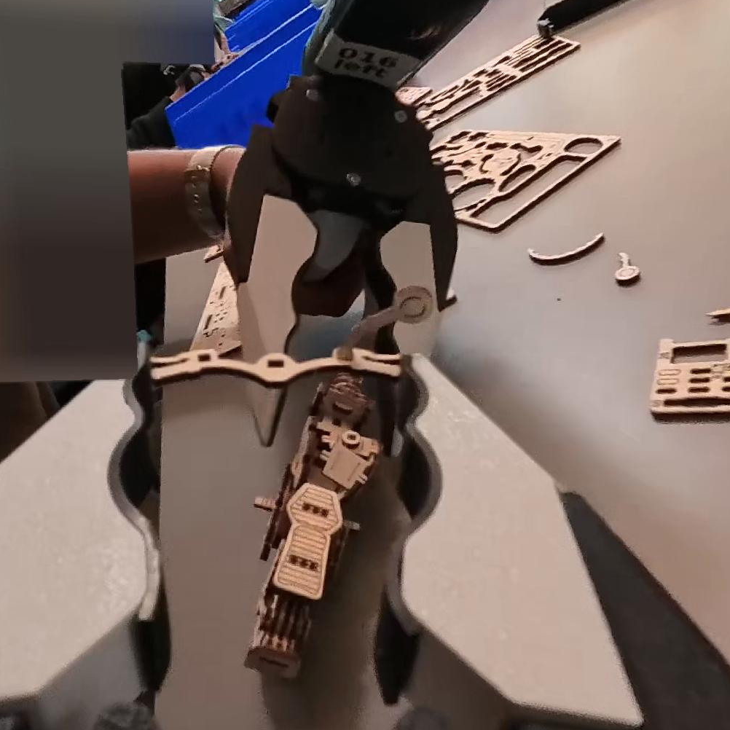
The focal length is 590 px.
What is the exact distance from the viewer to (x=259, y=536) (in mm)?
249

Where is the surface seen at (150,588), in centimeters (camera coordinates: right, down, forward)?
(-2.7, 2.8, 6.9)

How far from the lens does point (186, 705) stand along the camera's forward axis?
0.20 metres

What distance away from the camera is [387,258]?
0.26 meters

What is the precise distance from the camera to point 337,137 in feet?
0.85

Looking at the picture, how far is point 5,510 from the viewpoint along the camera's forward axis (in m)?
0.08

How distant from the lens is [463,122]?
1.704ft

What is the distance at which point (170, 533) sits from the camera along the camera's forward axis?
10.90 inches

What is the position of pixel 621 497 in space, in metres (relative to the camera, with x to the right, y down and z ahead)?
(0.078, 0.043, 0.197)

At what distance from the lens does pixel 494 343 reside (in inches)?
11.15

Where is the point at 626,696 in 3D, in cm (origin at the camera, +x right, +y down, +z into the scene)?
(2.7, 3.6, 6.5)

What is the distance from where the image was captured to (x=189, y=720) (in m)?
0.19
